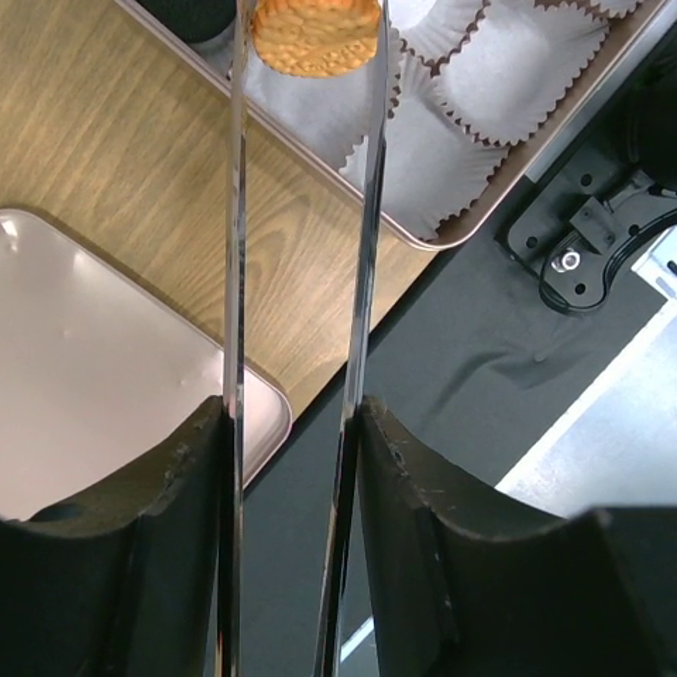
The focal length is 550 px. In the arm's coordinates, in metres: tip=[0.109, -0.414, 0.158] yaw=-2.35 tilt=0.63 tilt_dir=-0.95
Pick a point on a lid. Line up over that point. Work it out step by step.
Lid: pixel (27, 380)
Spot straight below the gripper: (262, 304)
Offset right in the picture ≈ -0.124 m
Offset up in the picture ≈ -0.037 m
Picture right, in the arm's axes = (cos(yaw), sin(yaw)) = (cos(-2.35), sin(-2.35)) = (-0.703, -0.711)
Picture up, in the arm's axes = (-sin(yaw), cos(yaw)) = (0.711, -0.703)
Move = offset right × picture right + offset up × picture up = -0.124 × (-0.703, -0.711) + (-0.037) × (0.711, -0.703) = (0.061, 0.114) m
Goal = tip + move = (0.109, -0.414) + (0.061, 0.114) = (0.170, -0.300) m
Length of the move = √(0.061² + 0.114²) = 0.129 m
Already lined up (within 0.02 m)? 0.129 ≥ 0.02, so no
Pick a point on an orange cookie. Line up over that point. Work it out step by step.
Orange cookie: pixel (316, 35)
Spot straight below the gripper: (262, 304)
Offset right in the picture ≈ 0.019 m
Offset up in the picture ≈ 0.110 m
Picture right, in the arm's axes = (cos(yaw), sin(yaw)) = (cos(-2.35), sin(-2.35)) = (-0.703, -0.711)
Picture up, in the arm's axes = (-sin(yaw), cos(yaw)) = (0.711, -0.703)
Move = offset right × picture right + offset up × picture up = 0.019 × (-0.703, -0.711) + 0.110 × (0.711, -0.703) = (0.065, -0.091) m
Goal = tip + move = (0.109, -0.414) + (0.065, -0.091) = (0.174, -0.505) m
Length of the move = √(0.065² + (-0.091)²) = 0.112 m
Already lined up (within 0.02 m)? 0.112 ≥ 0.02, so no
